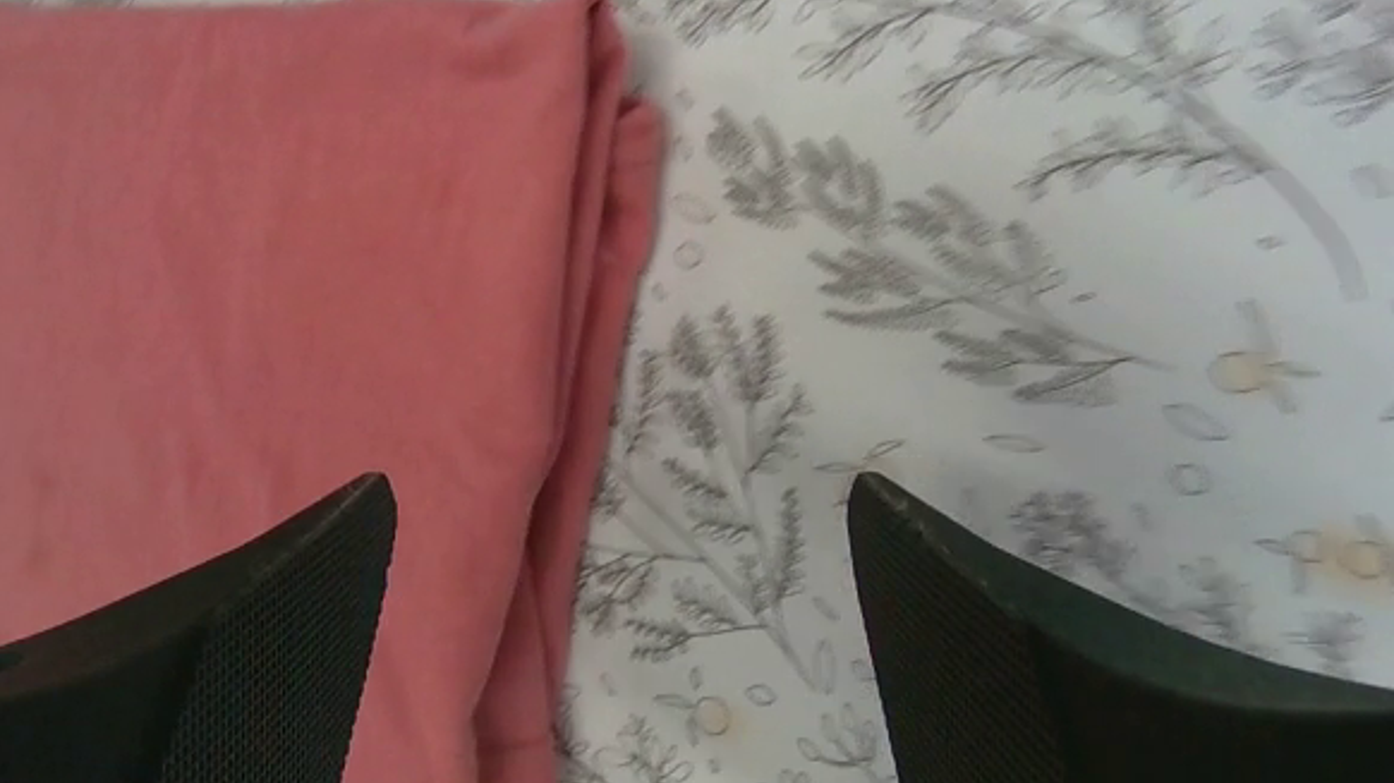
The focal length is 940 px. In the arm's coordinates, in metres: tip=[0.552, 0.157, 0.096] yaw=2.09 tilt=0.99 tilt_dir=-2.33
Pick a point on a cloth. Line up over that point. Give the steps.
Cloth: at (214, 264)
Going straight down, the gripper lands at: (757, 470)
Gap right in the image ≈ -0.149 m
Gap up in the image ≈ 0.054 m
Image right, in the arm's axes = (cos(yaw), sin(yaw)) = (cos(2.09), sin(2.09)) = (-0.496, 0.868)
Image up, in the arm's axes = (-sin(yaw), cos(yaw)) = (-0.868, -0.496)
Move = gap right × image right + gap up × image up = -0.149 × (-0.496, 0.868) + 0.054 × (-0.868, -0.496) = (0.027, -0.156) m
New position = tip + move = (0.552, 0.157) + (0.027, -0.156) = (0.579, 0.001) m
Length of the move = √(0.027² + (-0.156)²) = 0.158 m
Already lined up (within 0.02 m)? 0.158 ≥ 0.02, so no
